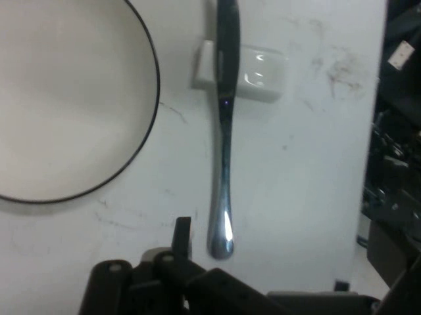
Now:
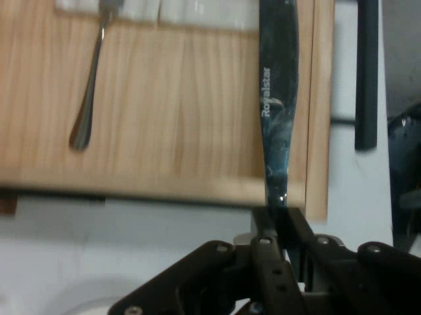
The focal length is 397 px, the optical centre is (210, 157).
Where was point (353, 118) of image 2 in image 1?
out of view
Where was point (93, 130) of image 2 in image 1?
out of view
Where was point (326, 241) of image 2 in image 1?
on the gripper
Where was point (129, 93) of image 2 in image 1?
out of view
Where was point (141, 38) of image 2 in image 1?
out of view
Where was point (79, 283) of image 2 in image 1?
out of view
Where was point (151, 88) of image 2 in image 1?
out of view
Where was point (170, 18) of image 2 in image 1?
out of view
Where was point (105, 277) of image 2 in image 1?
out of view
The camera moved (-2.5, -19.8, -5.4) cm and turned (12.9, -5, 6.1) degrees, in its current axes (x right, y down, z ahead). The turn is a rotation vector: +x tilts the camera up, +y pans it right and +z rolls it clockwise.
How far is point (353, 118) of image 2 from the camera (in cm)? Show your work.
Same point in image 1: out of view, so can't triangulate
Depth by eye ~ 41.3 cm
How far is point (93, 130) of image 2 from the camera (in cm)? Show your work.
Same point in image 1: out of view, so can't triangulate
Depth by eye ~ 40.4 cm
